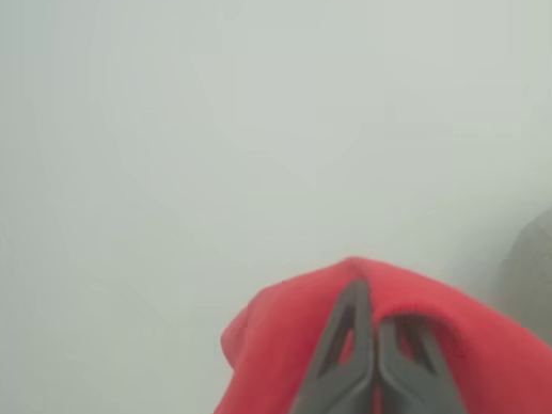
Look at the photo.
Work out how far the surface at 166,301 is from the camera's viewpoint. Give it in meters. Approx. 0.650m.
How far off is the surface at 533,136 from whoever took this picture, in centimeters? Approx. 70.5cm.
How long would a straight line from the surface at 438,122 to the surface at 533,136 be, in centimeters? Approx. 16.8cm.
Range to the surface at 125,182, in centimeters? Approx. 58.7cm.
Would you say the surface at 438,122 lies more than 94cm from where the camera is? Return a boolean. False
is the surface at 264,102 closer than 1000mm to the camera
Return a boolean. True
